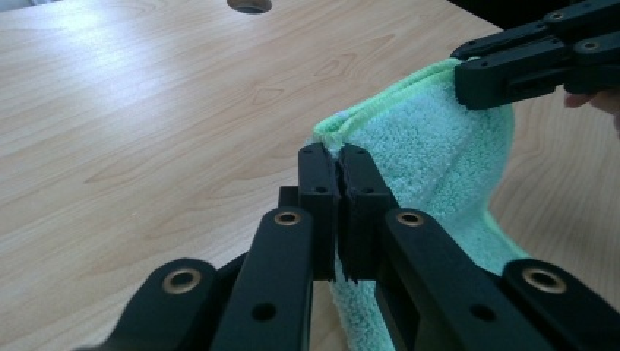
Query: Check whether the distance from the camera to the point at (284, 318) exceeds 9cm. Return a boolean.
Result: False
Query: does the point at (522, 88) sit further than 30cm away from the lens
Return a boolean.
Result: False
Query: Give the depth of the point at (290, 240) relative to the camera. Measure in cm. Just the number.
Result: 6.7
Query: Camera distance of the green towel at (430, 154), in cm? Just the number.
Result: 13.3
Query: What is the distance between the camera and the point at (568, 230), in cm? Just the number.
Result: 22.6
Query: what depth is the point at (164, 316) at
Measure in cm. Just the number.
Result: 5.2
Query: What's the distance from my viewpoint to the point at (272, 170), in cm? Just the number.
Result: 21.7
